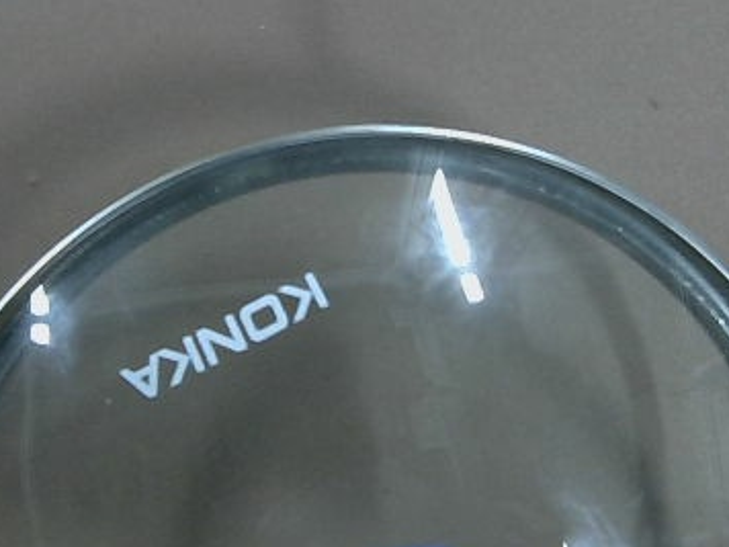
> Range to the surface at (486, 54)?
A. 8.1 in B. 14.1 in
A. 8.1 in
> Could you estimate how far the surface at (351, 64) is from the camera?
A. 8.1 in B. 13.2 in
A. 8.1 in
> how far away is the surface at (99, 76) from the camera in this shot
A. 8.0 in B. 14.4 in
A. 8.0 in
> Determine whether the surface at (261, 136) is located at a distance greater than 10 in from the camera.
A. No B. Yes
A. No
